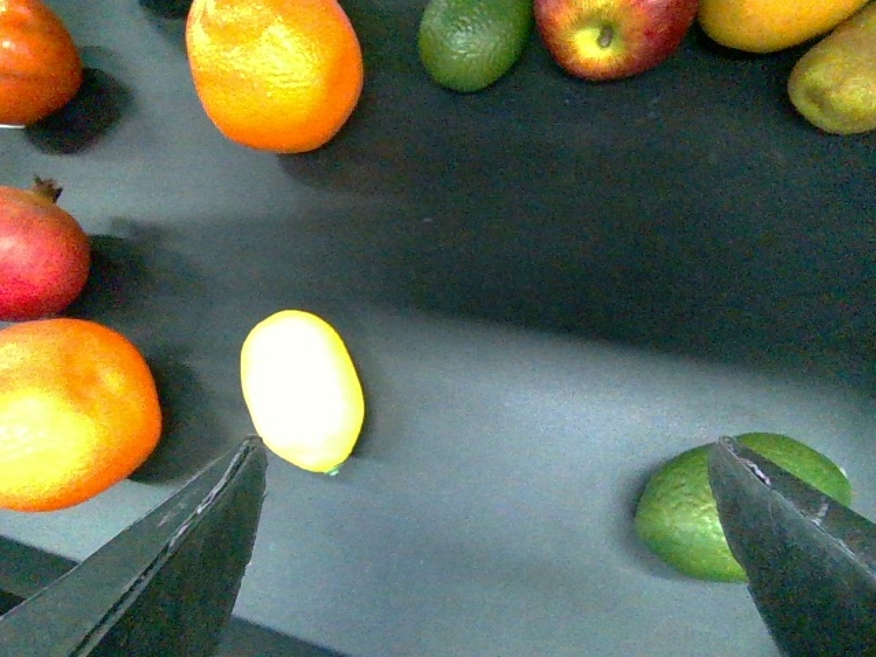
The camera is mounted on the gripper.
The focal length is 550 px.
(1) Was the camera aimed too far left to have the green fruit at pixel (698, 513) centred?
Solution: Yes
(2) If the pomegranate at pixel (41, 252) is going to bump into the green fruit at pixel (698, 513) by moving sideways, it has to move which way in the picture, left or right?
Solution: Right
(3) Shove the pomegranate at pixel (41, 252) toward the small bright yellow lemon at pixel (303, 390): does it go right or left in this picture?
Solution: Right
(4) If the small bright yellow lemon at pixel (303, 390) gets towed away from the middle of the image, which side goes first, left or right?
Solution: Left
